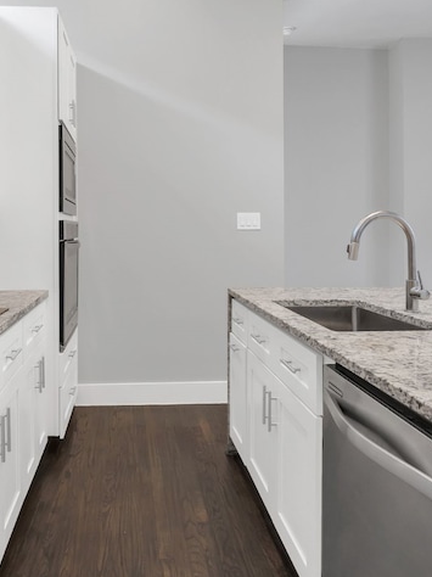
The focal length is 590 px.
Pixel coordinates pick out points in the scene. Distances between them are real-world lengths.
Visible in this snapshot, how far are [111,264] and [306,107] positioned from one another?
335 cm

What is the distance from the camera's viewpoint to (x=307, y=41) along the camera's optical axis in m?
5.87

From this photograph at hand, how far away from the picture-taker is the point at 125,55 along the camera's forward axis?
11.7 feet

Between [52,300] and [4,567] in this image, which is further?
[52,300]

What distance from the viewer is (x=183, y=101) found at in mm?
3661

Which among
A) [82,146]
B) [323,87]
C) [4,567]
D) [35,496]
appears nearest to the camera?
[4,567]

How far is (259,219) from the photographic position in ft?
12.6

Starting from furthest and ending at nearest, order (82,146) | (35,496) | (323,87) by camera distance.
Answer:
(323,87), (82,146), (35,496)

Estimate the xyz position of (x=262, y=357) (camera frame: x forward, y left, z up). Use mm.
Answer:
(2248, -166, -249)

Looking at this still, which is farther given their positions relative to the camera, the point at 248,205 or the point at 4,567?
the point at 248,205

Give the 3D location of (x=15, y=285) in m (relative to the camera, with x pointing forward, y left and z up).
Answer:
(2.80, 0.98, 0.02)

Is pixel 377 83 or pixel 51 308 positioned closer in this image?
pixel 51 308

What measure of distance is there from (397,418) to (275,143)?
291cm

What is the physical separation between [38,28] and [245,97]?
4.80ft

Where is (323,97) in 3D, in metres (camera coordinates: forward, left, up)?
(6.08, -1.11, 1.99)

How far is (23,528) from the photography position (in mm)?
2202

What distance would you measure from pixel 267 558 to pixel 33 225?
5.71 ft

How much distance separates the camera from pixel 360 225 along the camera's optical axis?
6.75ft

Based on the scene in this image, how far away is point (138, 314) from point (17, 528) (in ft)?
5.62

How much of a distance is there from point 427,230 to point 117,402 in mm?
3676

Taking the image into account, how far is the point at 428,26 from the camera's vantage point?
5.43 m

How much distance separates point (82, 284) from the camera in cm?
366

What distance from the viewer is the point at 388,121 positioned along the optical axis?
6186 millimetres
